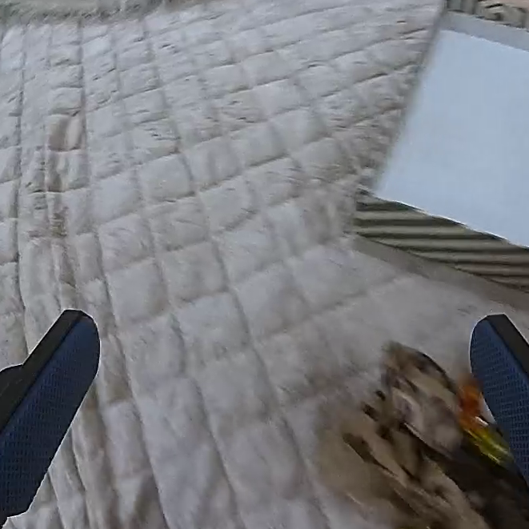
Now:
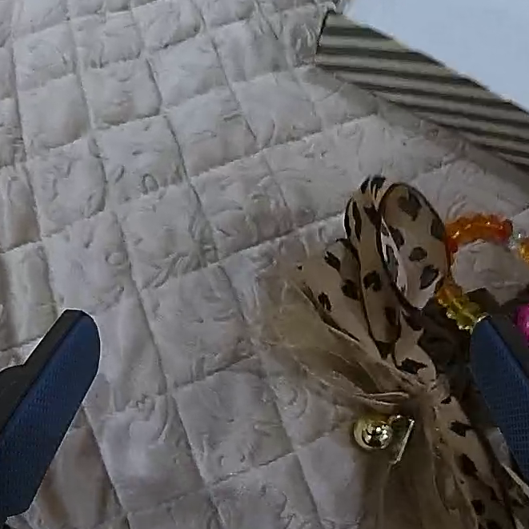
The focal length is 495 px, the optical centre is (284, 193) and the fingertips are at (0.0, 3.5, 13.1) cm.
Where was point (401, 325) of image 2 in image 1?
[426, 460]
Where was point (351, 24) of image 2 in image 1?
[381, 201]
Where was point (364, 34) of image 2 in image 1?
[393, 208]
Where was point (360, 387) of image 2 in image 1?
[397, 508]
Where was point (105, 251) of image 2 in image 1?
[186, 408]
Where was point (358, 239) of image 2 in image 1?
[389, 391]
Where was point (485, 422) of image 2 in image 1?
out of view
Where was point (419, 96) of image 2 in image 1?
[449, 252]
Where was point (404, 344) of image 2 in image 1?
[431, 474]
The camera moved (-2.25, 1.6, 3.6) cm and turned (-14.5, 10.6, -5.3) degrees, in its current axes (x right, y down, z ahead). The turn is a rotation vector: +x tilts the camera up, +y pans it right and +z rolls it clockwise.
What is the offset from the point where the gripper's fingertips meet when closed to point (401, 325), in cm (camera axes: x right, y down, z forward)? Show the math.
In image 1: (426, 460)
Lens distortion: too large to triangulate
Depth ≈ 14.3 cm
Right of the camera ≈ 3.5 cm
Down from the camera ≈ 4.0 cm
From the fingertips = (right, down, depth) − fingertips = (3.5, 4.0, 14.3) − (0.0, 3.5, 13.1) = (3.5, 0.5, 1.2) cm
Would the fingertips close on that exact spot? maybe
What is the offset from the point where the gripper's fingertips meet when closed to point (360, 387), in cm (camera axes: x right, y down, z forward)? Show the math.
In image 1: (397, 508)
Lens distortion: too large to triangulate
Depth ≈ 15.2 cm
Right of the camera ≈ 2.5 cm
Down from the camera ≈ 6.4 cm
From the fingertips = (right, down, depth) − fingertips = (2.5, 6.4, 15.2) − (0.0, 3.5, 13.1) = (2.5, 2.9, 2.1) cm
Would the fingertips close on that exact spot? no
